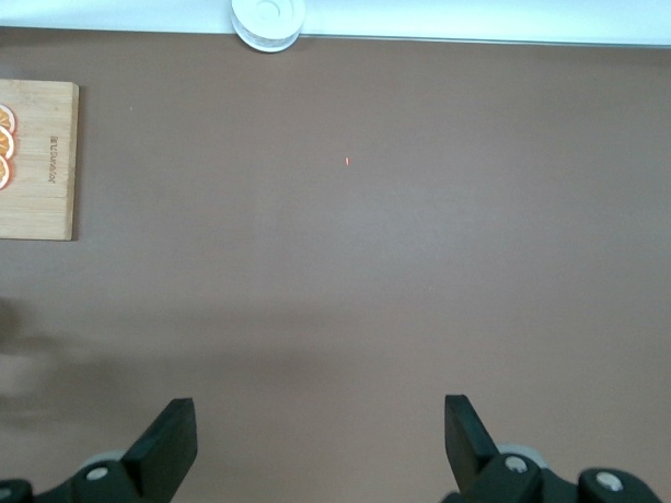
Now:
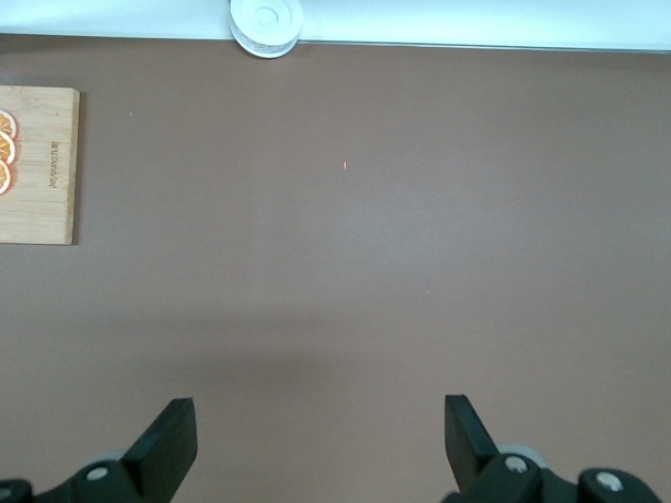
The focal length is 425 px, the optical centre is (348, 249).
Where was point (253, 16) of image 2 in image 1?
[254, 10]
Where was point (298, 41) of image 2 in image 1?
[299, 34]
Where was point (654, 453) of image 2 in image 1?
[657, 452]
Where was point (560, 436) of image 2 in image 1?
[563, 435]
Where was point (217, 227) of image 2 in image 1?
[218, 224]
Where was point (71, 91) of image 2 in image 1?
[70, 85]
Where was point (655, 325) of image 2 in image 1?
[659, 323]
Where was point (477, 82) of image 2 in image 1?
[481, 77]
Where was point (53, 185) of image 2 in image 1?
[52, 180]
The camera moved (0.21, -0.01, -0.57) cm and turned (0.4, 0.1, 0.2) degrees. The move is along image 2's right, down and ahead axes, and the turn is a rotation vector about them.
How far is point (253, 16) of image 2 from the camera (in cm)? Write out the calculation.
Same point in image 1: (254, 10)
Lens distortion: small
With the camera's turn undone = (254, 10) rotated by (-0.4, -0.1, -0.2) degrees = (253, 14)
Parallax in y = 14 - 16 = -2 px, too small to triangulate
Depth by eye ≈ 61.2 cm
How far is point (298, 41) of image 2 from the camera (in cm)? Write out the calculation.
Same point in image 1: (299, 34)
Lens distortion: small
With the camera's turn undone = (299, 34) rotated by (-0.4, -0.1, -0.2) degrees = (298, 38)
Parallax in y = 38 - 41 = -3 px, too small to triangulate
Depth by eye ≈ 65.4 cm
